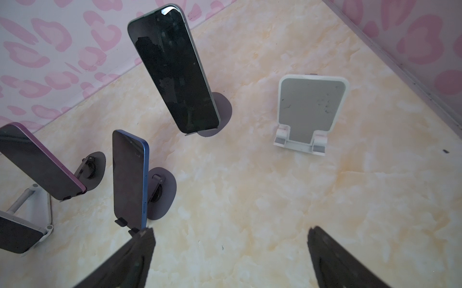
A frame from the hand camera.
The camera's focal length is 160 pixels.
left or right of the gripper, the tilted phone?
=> Left
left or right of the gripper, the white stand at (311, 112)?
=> Right
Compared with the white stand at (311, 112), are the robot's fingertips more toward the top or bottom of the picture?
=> Bottom
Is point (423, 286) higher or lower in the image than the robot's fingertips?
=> Lower
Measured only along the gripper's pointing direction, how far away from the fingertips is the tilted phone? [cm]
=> ~13.0 centimeters
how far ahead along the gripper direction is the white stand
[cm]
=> ~12.0 centimeters
